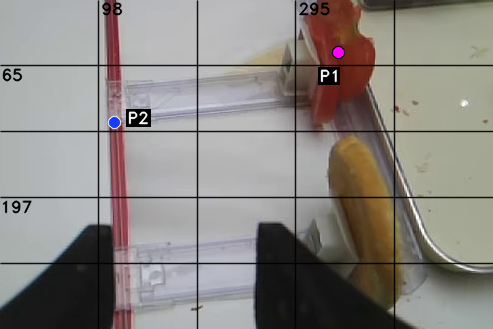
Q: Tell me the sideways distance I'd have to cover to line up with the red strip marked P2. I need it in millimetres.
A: 49 millimeters to the left or so.
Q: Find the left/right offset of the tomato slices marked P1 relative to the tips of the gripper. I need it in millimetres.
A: 110 millimeters to the right to line up with the tomato slices marked P1.
